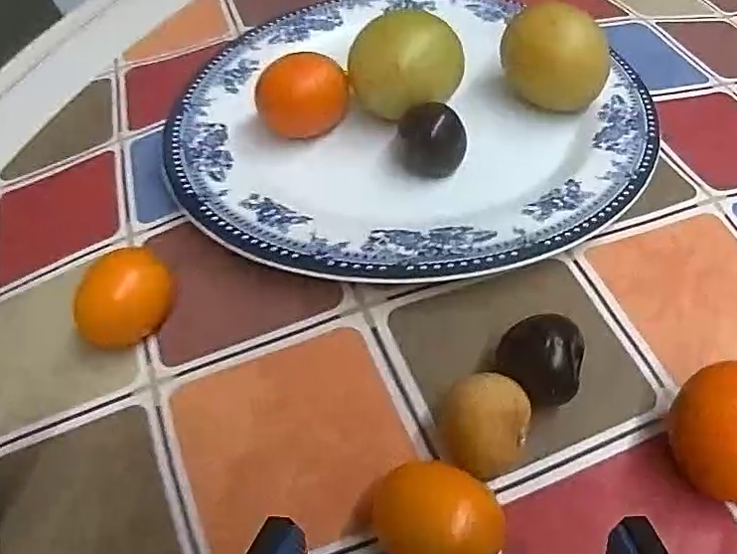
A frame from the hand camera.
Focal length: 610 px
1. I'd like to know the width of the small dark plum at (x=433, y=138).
25 mm
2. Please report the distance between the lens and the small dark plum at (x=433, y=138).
219 mm
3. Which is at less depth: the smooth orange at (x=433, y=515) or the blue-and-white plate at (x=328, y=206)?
The smooth orange
